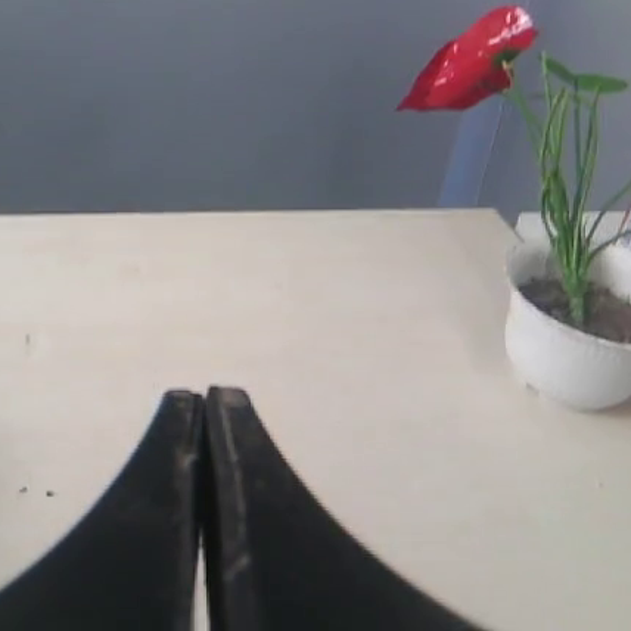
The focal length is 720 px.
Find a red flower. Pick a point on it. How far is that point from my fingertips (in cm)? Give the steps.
Where the fingertips would meet: at (205, 438), depth ≈ 12.0 cm
Red flower: at (472, 56), depth ≈ 64.3 cm
Ahead = object depth − fingertip depth = 64.3 − 12.0 = 52.3 cm
Right of the fingertips ≈ 23.2 cm
Down from the fingertips ≈ -19.8 cm
Straight-line distance = √(ahead² + right² + down²) = √(52.3² + 23.2² + (-19.8)²) = 60.5 cm
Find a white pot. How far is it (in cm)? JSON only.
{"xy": [580, 344], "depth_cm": 47.6}
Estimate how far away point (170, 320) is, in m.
0.578
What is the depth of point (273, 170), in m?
1.049
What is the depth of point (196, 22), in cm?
92.1
